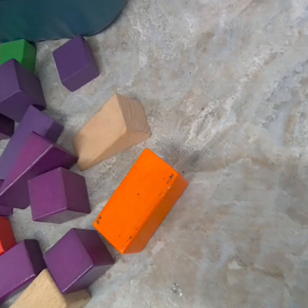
The longest side of the orange block at (141,201) is approximately 6.7 cm.
The distance from the camera to the orange block at (141,201) is 19.5 cm.
The real width of the orange block at (141,201) is roughly 4.0 cm.
